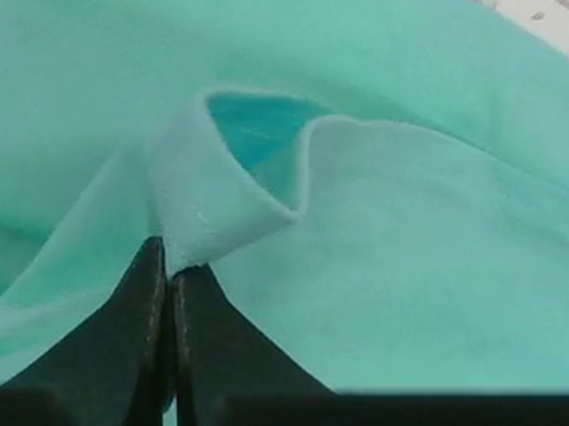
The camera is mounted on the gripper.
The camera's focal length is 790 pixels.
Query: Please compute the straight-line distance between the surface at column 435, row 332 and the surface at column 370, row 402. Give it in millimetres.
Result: 220
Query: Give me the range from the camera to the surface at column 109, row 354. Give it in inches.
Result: 3.5
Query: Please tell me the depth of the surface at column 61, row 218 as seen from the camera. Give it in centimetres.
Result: 22.8
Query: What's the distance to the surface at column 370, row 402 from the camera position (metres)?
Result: 0.035
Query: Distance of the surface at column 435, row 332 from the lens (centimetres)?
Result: 24.9
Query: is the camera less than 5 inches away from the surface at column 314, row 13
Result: No
